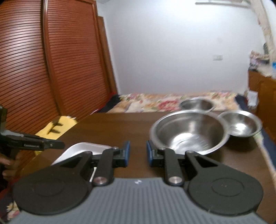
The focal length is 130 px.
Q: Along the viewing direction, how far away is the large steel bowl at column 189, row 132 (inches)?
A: 12.6 in.
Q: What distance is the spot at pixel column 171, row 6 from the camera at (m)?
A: 1.524 m.
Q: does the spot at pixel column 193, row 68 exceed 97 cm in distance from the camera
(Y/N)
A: Y.
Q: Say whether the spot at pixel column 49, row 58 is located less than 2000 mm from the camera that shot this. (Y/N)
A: Y.
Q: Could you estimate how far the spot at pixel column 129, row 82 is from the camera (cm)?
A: 243.4 cm.
